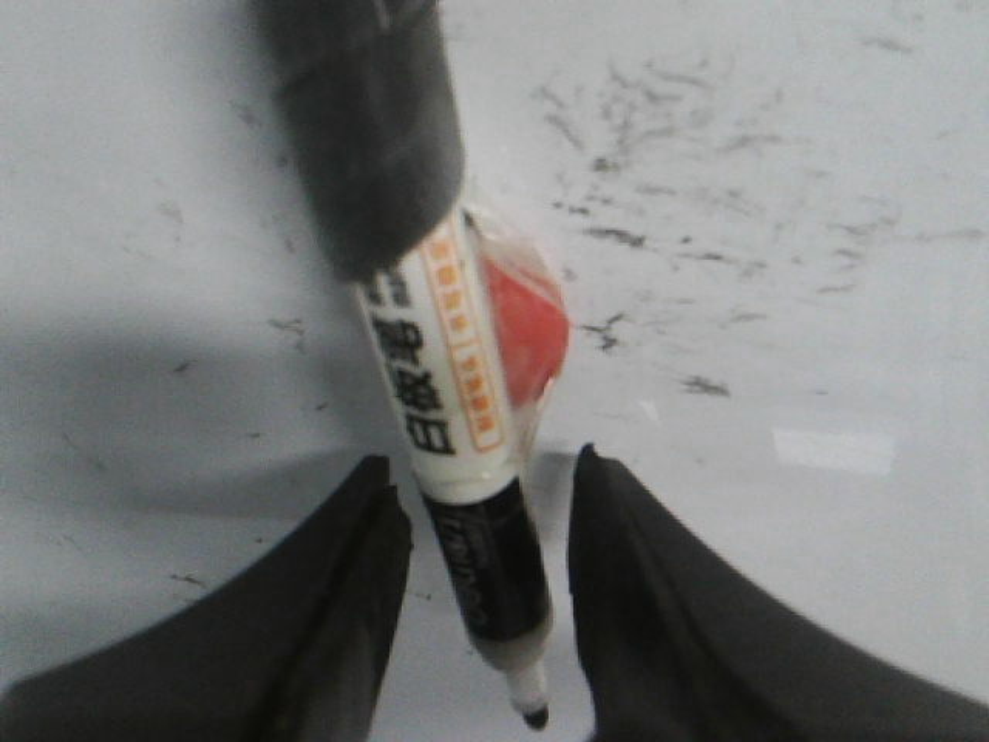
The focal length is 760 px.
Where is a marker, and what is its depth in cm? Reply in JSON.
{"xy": [424, 308], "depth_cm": 8.7}
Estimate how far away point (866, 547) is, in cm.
14.0
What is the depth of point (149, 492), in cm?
14.4
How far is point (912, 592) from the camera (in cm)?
14.7
